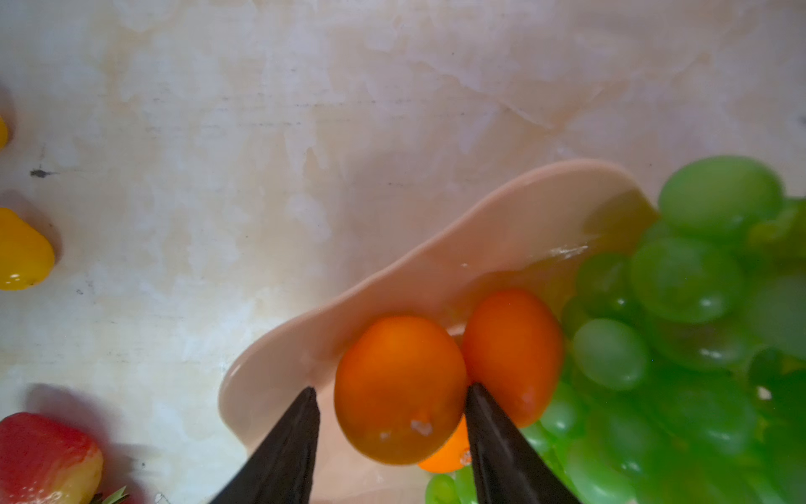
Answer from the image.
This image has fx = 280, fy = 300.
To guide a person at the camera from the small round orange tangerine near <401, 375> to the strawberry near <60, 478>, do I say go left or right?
Left.
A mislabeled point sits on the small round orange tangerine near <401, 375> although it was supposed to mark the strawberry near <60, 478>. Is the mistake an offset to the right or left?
Right.
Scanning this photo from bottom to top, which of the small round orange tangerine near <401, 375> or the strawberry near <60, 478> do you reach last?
The small round orange tangerine.
